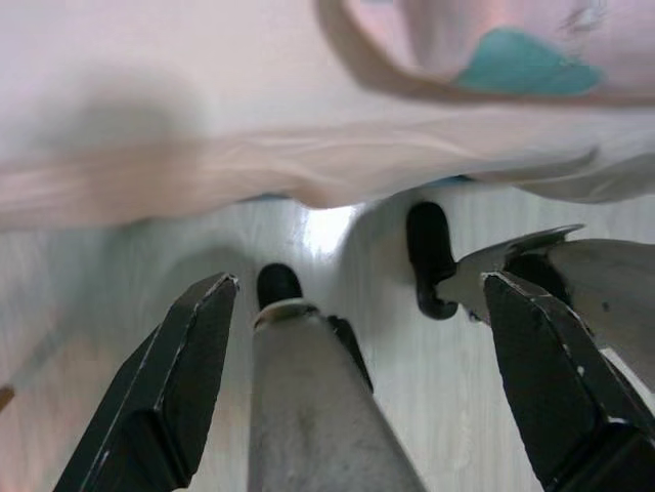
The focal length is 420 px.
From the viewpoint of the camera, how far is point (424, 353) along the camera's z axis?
0.687 m

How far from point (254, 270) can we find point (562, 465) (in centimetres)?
59.3

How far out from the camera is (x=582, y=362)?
0.243 feet

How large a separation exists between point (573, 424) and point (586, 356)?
12 millimetres

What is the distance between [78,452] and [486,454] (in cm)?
78.3

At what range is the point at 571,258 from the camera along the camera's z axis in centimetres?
32.1

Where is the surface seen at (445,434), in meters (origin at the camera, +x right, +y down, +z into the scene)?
(0.193, 0.318, 0.701)

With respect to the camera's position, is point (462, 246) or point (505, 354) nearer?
point (505, 354)

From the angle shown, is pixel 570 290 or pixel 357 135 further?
pixel 570 290

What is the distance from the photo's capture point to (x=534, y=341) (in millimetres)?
87

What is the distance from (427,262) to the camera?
0.658m

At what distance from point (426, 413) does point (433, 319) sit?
6.34 inches

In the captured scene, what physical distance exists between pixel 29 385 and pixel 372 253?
0.554 meters

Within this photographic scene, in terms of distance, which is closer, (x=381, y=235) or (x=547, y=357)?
(x=547, y=357)

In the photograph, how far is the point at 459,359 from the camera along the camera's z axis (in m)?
0.692

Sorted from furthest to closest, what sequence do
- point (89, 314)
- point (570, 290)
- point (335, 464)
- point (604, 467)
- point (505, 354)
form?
1. point (89, 314)
2. point (570, 290)
3. point (335, 464)
4. point (505, 354)
5. point (604, 467)

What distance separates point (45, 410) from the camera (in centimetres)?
62.6

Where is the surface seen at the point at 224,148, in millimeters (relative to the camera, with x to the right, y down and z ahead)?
(-48, -43, 186)

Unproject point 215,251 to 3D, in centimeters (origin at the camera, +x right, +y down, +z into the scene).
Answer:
(-17.6, 1.0, 63.5)

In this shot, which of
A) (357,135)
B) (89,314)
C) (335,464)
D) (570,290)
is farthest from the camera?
(89,314)

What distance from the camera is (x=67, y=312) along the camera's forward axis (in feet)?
2.019

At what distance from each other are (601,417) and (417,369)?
0.655 meters

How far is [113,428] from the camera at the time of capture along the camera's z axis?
0.208ft
